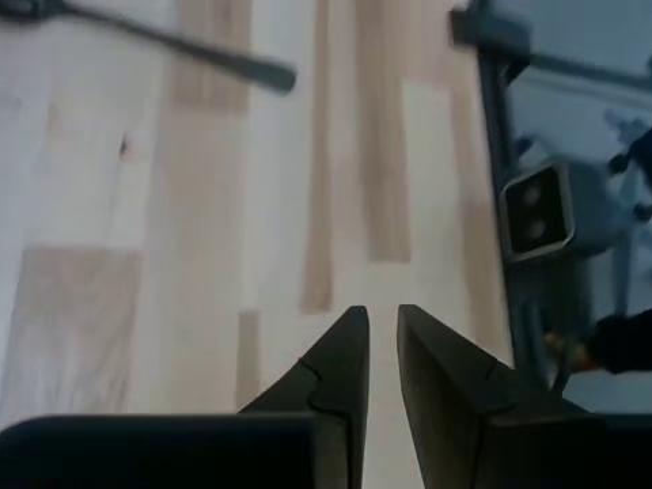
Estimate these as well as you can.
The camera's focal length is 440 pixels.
Q1. what depth is the surface at (389, 318) at
[A] 110 mm
[B] 55 mm
[C] 28 mm
[D] 219 mm
A1. [D] 219 mm

Q2. what depth is the surface at (128, 154) at
[A] 630 mm
[B] 365 mm
[C] 211 mm
[D] 122 mm
A2. [C] 211 mm

Q3. what depth is the surface at (342, 186) at
[A] 124 mm
[B] 233 mm
A3. [B] 233 mm

